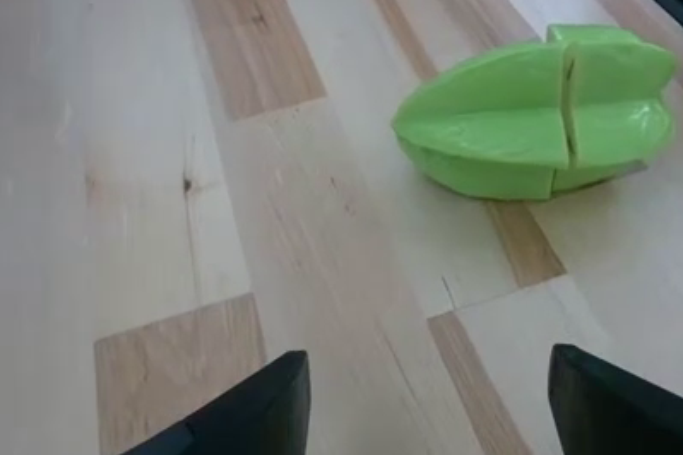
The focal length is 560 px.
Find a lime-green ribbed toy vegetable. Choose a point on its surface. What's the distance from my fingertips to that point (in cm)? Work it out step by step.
Where the fingertips would meet: at (426, 373), depth ≈ 11.0 cm
Lime-green ribbed toy vegetable: at (534, 122), depth ≈ 15.4 cm
Ahead = object depth - fingertip depth = 15.4 - 11.0 = 4.4 cm
Right of the fingertips ≈ 3.4 cm
Down from the fingertips ≈ -6.2 cm
Straight-line distance = √(ahead² + right² + down²) = √(4.4² + 3.4² + (-6.2)²) = 8.3 cm
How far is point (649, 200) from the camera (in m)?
0.177
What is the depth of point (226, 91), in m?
0.215
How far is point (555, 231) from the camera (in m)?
0.172
